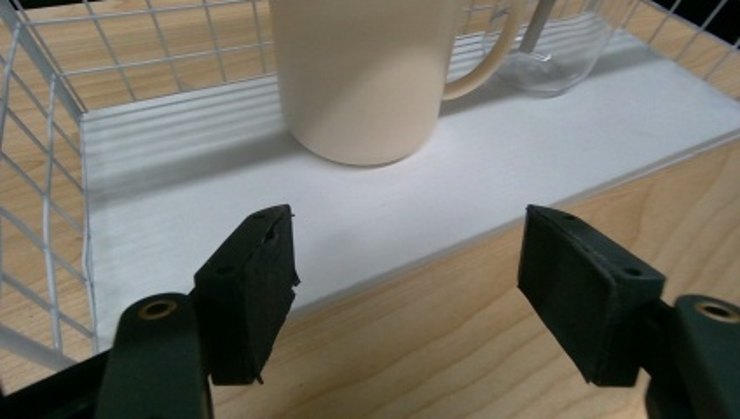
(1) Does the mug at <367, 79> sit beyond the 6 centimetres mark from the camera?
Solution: Yes.
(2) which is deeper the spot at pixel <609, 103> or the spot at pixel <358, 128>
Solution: The spot at pixel <609, 103>.
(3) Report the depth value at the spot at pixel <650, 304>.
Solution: 6.6 centimetres.
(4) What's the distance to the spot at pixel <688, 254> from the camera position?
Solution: 19.9 centimetres.
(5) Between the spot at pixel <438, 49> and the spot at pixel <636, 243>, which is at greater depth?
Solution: The spot at pixel <636, 243>.
